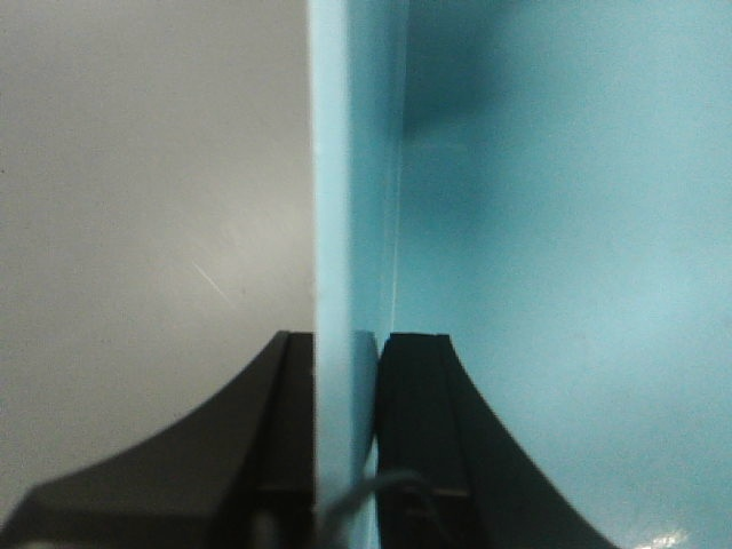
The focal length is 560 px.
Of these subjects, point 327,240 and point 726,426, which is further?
point 726,426

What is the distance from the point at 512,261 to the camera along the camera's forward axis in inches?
7.09

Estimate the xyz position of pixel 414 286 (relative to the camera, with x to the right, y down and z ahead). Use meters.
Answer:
(0.022, 0.013, 0.196)

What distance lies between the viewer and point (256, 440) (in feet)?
0.25

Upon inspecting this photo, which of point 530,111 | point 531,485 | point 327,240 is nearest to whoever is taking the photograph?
point 531,485

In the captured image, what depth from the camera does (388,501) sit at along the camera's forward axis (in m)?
0.08

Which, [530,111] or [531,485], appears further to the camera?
[530,111]

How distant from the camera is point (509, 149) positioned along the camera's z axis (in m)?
0.17

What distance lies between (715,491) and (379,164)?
0.15 metres

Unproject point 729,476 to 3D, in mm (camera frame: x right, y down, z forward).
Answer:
(123, 74, 185)

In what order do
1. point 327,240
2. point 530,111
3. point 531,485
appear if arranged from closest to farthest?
point 531,485 < point 327,240 < point 530,111

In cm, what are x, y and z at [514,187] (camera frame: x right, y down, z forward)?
(5.0, -1.9, 17.5)

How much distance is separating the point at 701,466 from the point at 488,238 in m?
0.10

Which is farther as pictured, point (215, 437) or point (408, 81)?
point (408, 81)

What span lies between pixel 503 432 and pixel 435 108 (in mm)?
129

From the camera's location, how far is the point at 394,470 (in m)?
0.08

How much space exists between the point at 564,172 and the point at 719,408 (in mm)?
94

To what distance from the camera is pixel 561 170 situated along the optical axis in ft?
0.55

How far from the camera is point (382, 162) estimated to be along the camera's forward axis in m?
0.18

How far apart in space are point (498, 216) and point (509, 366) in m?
0.05

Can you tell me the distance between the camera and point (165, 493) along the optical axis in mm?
61

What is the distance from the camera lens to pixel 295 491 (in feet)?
0.24

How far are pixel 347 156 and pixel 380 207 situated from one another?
0.08m
